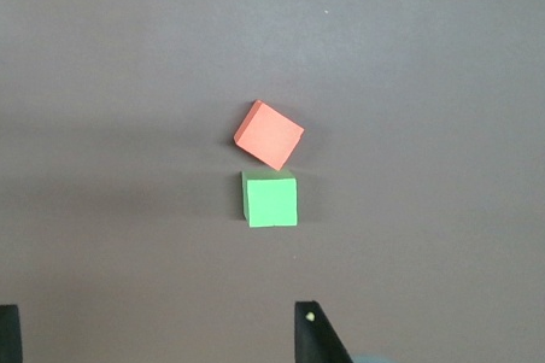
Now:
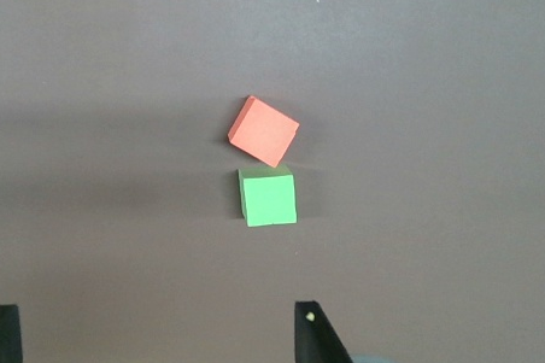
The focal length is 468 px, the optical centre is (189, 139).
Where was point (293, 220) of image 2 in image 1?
[294, 222]
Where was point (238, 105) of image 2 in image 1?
[245, 109]
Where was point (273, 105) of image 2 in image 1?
[279, 110]
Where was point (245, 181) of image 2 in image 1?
[249, 183]
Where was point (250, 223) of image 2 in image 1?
[251, 224]
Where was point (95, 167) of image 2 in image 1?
[103, 162]
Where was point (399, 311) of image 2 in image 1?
[393, 319]
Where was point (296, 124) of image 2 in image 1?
[300, 130]
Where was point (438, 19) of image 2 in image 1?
[441, 35]
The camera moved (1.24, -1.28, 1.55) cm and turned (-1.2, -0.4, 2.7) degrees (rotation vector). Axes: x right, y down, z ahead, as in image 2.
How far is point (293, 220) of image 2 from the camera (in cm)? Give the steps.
Match in image 1: (294, 222)
Lens distortion: small
Corrected for the turn = (294, 222) rotated by (1.2, 0.4, -2.7) degrees = (301, 207)
Shift in y = 207 - 220 = -13 px
Pixels from centre = 207 - 139 = 68 px
Depth = (focal length × move down - pixels from centre × move ahead) / shift = (468 × (-1.28) - 68 × 1.55) / (-13) = (-599.04 - 105.4) / (-13) = -704.44 / (-13) = 54.2 cm
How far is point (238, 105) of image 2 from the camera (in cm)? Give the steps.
Match in image 1: (245, 109)
Lens distortion: small
Corrected for the turn = (245, 109) rotated by (1.2, 0.4, -2.7) degrees = (247, 96)
Shift in x = 247 - 238 = 9 px, too small to triangulate
Depth by eye ≈ 59.1 cm
